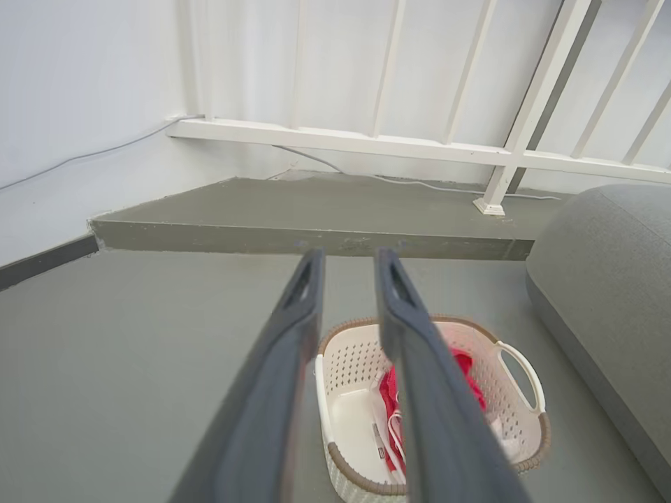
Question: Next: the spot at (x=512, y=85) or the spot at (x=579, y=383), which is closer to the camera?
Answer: spot at (x=579, y=383)

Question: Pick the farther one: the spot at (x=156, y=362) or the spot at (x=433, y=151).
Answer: spot at (x=433, y=151)

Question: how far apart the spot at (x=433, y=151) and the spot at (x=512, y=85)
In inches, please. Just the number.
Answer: 15.9

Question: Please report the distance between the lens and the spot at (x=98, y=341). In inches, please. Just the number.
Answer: 22.7

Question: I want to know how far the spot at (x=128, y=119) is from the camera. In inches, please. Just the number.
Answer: 25.9

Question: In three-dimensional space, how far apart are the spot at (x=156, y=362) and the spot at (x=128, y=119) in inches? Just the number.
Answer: 18.4

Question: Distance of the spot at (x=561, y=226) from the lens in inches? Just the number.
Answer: 25.2

